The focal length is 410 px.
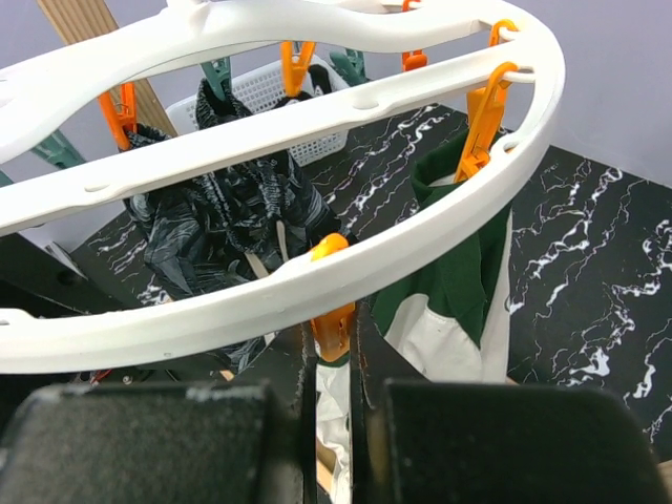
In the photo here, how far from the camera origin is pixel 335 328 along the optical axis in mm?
124

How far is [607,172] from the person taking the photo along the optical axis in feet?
2.33

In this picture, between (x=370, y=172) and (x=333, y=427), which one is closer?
(x=333, y=427)

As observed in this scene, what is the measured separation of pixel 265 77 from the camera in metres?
0.88

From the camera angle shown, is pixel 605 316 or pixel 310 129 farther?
pixel 605 316

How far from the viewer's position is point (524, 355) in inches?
21.89

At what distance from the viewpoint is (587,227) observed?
65.4 centimetres

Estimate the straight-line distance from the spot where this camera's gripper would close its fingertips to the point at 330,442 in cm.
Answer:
39.9

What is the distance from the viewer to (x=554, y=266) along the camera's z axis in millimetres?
626

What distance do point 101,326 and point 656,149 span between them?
0.80 metres

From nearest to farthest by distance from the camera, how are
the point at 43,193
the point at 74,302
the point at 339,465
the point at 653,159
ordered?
1. the point at 43,193
2. the point at 74,302
3. the point at 339,465
4. the point at 653,159

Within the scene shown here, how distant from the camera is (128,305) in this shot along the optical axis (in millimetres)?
704

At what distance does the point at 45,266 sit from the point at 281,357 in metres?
0.14

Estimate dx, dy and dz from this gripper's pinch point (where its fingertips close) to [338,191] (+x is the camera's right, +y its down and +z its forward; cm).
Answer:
(-0.1, -14.2, 62.9)

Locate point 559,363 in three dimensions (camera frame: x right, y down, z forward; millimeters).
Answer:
(291, 143, 543)

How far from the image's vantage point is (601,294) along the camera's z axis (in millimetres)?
588

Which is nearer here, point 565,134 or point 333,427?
point 333,427

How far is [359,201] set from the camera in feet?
2.49

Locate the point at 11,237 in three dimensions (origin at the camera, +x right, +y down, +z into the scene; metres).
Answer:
(-0.140, -0.008, 0.173)

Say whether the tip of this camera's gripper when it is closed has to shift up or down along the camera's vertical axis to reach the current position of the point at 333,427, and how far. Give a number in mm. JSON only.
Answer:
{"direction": "down", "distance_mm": 183}

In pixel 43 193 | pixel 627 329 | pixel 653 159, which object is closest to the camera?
pixel 43 193

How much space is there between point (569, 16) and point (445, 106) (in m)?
0.30

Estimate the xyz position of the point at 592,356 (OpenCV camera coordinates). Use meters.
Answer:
(0.336, 0.133, 0.541)

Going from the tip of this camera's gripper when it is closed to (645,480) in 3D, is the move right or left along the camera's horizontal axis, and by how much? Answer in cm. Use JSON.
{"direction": "right", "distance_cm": 2.4}

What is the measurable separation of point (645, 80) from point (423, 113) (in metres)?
0.39

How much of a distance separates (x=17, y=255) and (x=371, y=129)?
0.77m
